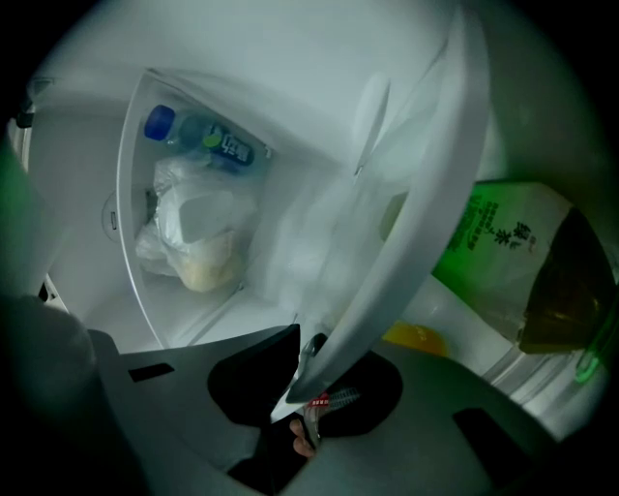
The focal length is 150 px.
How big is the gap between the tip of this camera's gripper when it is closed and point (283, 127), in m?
0.224

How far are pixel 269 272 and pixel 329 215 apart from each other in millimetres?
222

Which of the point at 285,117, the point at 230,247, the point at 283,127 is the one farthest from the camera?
the point at 230,247

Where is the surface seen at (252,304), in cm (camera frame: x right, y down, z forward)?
(-16.1, 16.0, 39.2)

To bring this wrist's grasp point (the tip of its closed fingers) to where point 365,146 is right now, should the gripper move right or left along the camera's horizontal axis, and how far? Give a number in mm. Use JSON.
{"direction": "right", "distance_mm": 70}

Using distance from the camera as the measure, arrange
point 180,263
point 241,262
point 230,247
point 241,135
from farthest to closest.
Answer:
point 241,262
point 230,247
point 180,263
point 241,135

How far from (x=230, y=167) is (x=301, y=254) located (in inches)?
9.31

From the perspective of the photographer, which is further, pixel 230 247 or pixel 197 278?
pixel 230 247

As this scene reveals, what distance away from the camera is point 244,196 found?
10.93 inches

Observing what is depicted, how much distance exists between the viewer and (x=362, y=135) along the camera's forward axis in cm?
11.9

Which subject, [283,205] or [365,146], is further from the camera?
[283,205]

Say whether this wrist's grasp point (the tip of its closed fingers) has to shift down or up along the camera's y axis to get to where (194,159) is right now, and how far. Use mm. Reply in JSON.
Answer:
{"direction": "up", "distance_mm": 170}

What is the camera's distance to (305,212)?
0.322m

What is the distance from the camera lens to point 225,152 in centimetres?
18.4

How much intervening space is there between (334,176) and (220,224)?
242mm

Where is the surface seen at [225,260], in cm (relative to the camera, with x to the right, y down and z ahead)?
(-18.6, 2.5, 30.1)

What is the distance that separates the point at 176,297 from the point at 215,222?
0.265 m

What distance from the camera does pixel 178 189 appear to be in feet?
0.473

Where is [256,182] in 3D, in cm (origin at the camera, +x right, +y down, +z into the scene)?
(-11.5, -14.7, 29.8)

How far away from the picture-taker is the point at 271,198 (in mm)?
333

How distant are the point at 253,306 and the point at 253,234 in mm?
201

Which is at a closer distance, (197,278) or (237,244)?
(197,278)

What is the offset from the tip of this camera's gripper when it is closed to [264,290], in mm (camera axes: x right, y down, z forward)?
(-125, 69, 310)

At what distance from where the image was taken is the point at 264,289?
0.416m

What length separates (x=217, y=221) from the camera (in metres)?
0.231

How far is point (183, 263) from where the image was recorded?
0.738 ft

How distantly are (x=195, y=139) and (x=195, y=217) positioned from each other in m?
0.109
